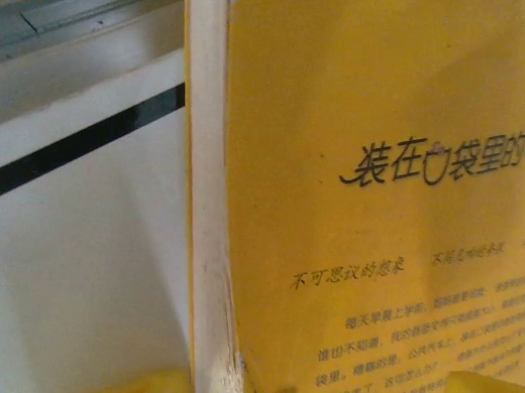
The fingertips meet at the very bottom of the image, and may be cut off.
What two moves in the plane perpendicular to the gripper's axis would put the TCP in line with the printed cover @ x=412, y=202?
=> 2.3 cm right, 4.0 cm up
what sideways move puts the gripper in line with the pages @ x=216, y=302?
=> 2.0 cm left
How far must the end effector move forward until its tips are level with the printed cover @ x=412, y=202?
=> approx. 1.9 cm
